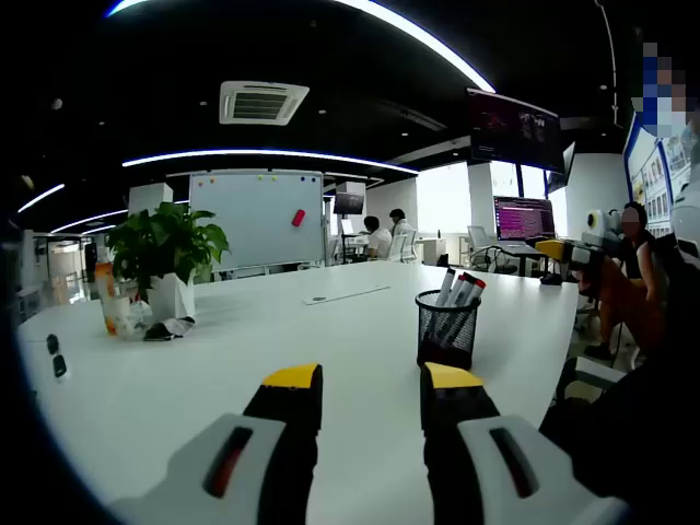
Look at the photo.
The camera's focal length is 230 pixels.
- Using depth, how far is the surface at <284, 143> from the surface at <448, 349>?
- 4.601 m
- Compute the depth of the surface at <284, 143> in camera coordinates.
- 3.805 m
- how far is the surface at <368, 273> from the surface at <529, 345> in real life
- 0.789 m
